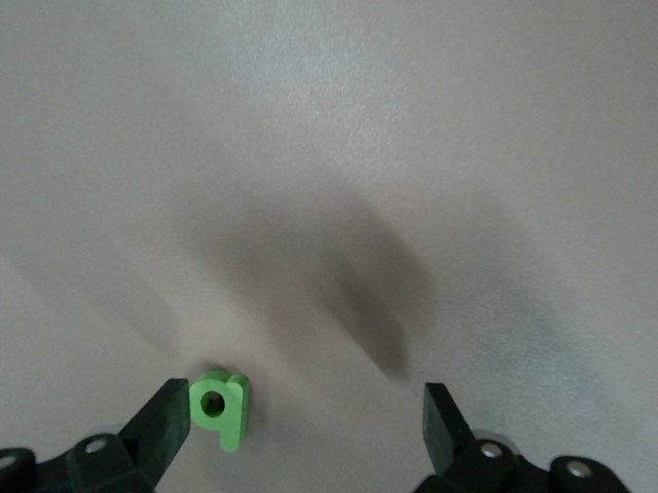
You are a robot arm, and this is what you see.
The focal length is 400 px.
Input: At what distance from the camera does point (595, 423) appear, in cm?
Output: 16.3
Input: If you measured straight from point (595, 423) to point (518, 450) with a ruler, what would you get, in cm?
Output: 3.3
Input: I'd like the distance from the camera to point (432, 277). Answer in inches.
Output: 6.2
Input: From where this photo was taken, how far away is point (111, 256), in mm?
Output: 168
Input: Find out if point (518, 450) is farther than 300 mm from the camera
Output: no
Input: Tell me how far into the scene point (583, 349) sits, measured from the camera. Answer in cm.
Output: 15.8
